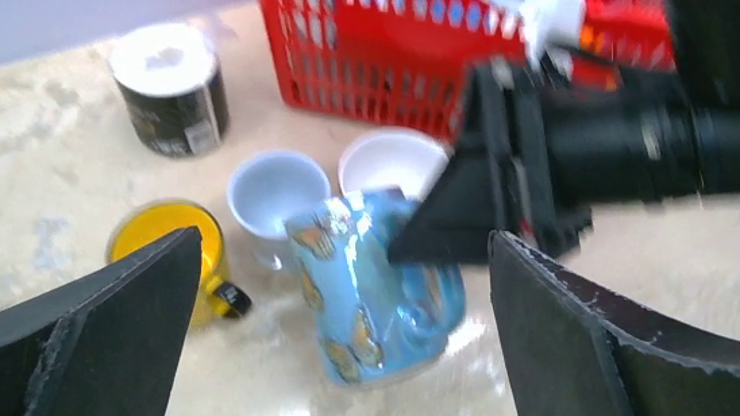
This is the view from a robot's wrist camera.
If we keep only the pixel columns to the right of the yellow mug seen at <220, 299>'s center, is the iridescent blue butterfly-printed ceramic mug seen at <385, 319>'s center kept? Answer: Yes.
If a person looks straight into the lens, is the iridescent blue butterfly-printed ceramic mug seen at <385, 319> on their left side relative to the yellow mug seen at <220, 299>? Answer: Yes.
From the middle of the image, which direction, right or left, should a sideways sweep go so that it reaches the border having never met the dark canister seen at <164, 64>? Answer: Right.
Of the left or right border of the picture, which does the dark canister seen at <164, 64> sit away from? Answer: Right.
